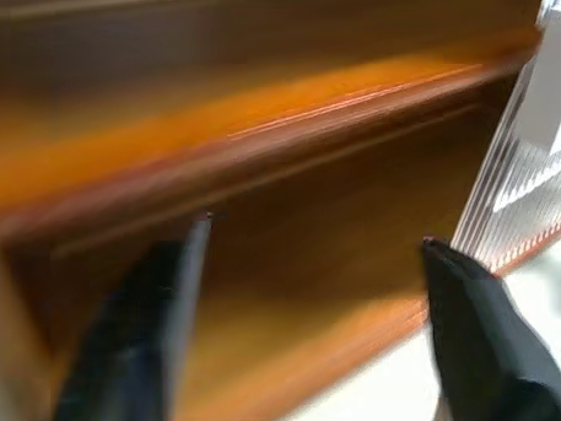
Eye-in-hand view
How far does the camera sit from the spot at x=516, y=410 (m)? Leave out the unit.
0.080
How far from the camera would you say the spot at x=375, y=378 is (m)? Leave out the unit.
0.259
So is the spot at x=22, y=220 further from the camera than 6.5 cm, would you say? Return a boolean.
true
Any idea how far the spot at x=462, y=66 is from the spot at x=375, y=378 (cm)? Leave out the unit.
16.8
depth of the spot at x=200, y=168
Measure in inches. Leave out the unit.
4.7
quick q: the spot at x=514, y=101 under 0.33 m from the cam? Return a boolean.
true
